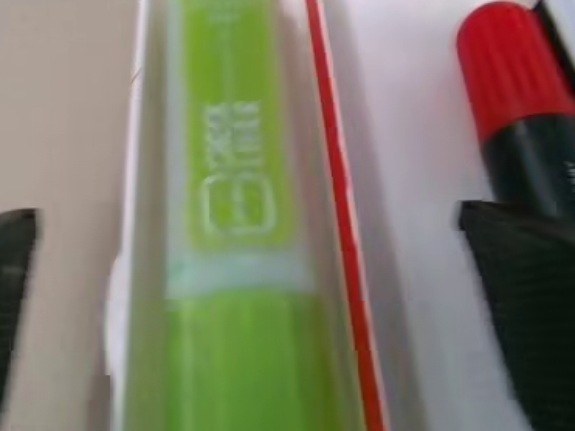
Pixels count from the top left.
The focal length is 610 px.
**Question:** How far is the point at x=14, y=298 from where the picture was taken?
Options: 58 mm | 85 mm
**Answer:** 85 mm

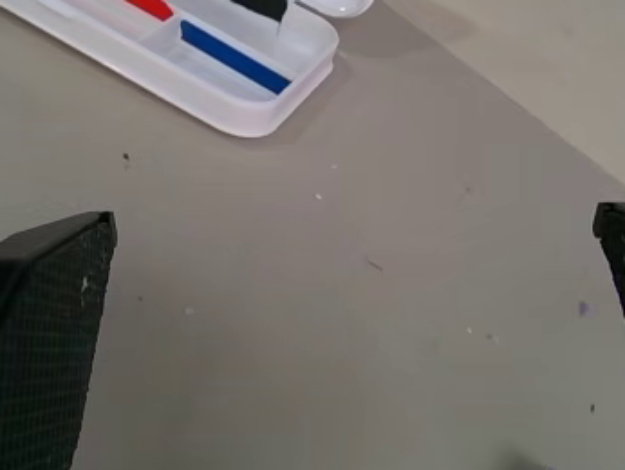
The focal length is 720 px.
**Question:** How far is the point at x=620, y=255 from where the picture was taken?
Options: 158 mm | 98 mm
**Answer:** 98 mm

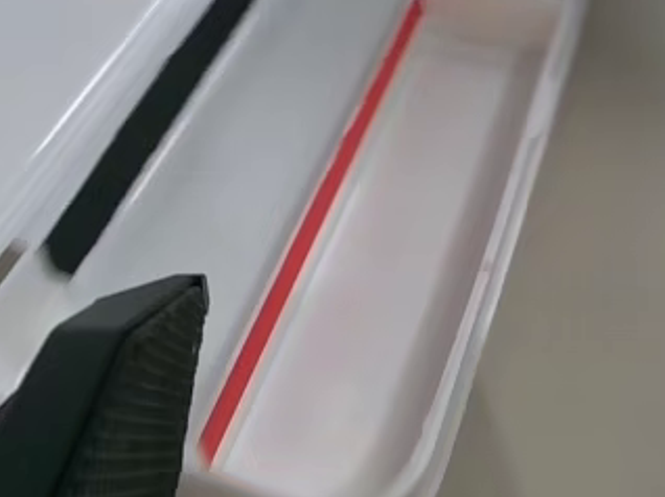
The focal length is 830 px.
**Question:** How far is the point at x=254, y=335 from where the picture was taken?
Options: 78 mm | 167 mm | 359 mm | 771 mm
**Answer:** 167 mm

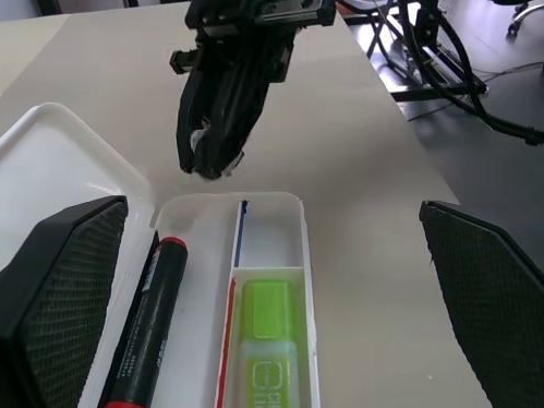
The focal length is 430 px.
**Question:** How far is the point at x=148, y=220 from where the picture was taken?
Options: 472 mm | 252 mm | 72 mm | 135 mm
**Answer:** 252 mm

